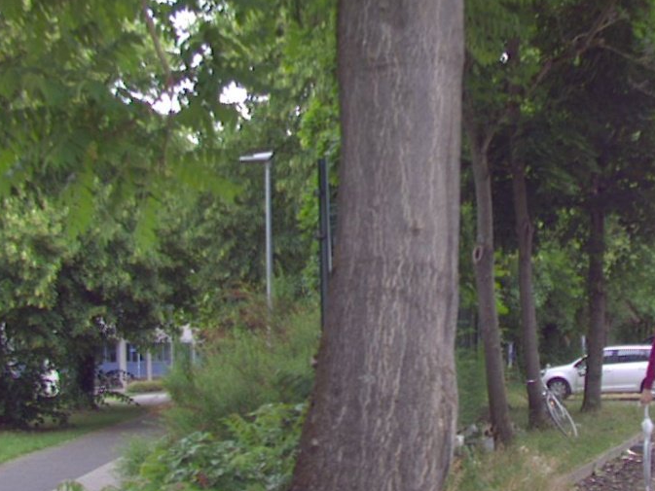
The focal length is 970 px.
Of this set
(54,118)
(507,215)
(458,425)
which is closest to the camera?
(458,425)

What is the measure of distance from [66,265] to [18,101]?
15.3 meters

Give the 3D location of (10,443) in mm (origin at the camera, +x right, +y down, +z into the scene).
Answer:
(-5184, 3160, 15667)

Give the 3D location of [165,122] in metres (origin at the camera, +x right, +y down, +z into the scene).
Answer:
(-0.75, -0.55, 4.59)

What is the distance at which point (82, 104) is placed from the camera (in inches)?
164

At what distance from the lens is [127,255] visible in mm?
18993

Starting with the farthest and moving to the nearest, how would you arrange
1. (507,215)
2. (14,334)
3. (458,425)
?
(14,334)
(507,215)
(458,425)

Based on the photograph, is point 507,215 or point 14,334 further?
point 14,334

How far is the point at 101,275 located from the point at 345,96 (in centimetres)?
1529

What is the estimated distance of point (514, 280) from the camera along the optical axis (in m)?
27.0

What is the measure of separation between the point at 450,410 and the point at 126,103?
184 cm

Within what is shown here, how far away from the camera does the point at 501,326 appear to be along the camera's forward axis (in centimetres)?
2678

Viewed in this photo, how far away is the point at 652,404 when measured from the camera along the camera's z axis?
331 inches

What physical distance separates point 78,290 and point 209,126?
48.7 ft

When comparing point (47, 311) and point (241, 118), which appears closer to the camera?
point (241, 118)

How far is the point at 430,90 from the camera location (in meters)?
3.52

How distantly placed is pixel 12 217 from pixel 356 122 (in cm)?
1474

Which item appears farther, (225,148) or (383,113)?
(225,148)

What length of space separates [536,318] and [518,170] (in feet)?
58.2

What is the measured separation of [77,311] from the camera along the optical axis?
18255 mm

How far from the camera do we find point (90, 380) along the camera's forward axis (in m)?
27.5

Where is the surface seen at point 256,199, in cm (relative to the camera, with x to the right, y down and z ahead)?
(-137, -83, 1888)

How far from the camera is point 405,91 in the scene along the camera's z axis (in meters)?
3.51
